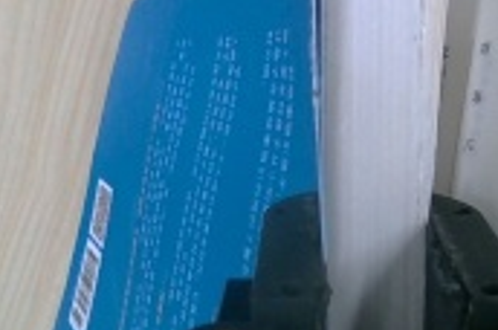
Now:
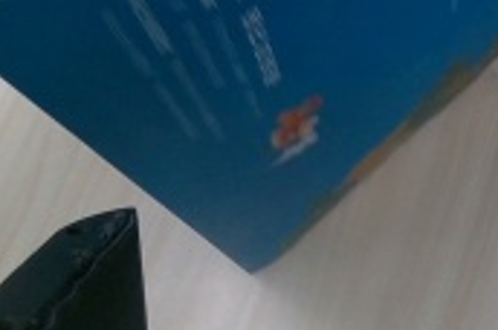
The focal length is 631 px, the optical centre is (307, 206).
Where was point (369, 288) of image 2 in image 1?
out of view
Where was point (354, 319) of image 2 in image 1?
out of view
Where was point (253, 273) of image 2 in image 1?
out of view
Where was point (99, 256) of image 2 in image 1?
on the gripper
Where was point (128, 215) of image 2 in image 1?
on the gripper
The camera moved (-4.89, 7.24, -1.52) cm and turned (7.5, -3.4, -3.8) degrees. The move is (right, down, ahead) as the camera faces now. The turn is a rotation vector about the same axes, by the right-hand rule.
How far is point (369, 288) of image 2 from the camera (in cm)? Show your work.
Match in image 1: out of view, so can't triangulate
Depth ≈ 31.9 cm
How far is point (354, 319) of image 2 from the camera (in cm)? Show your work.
Match in image 1: out of view, so can't triangulate
Depth ≈ 31.6 cm
